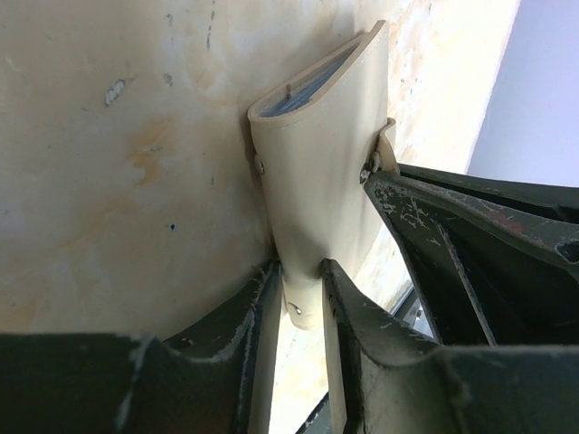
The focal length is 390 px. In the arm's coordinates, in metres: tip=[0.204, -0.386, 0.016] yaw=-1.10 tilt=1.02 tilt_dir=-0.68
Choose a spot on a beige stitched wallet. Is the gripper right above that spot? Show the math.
Beige stitched wallet: pixel (318, 119)
Spot straight below the gripper: (297, 267)
Gap right in the picture ≈ -0.002 m
Gap up in the picture ≈ 0.059 m
Picture right, in the arm's axes = (cos(yaw), sin(yaw)) = (cos(-1.10), sin(-1.10)) = (0.454, -0.891)
Picture up, in the arm's axes = (-sin(yaw), cos(yaw)) = (0.891, 0.454)
Move = gap right × picture right + gap up × picture up = -0.002 × (0.454, -0.891) + 0.059 × (0.891, 0.454) = (0.052, 0.029) m
Goal = tip + move = (0.204, -0.386) + (0.052, 0.029) = (0.256, -0.357) m
Length of the move = √(0.052² + 0.029²) = 0.060 m
Lined up (within 0.02 m)? 0.060 ≥ 0.02, so no
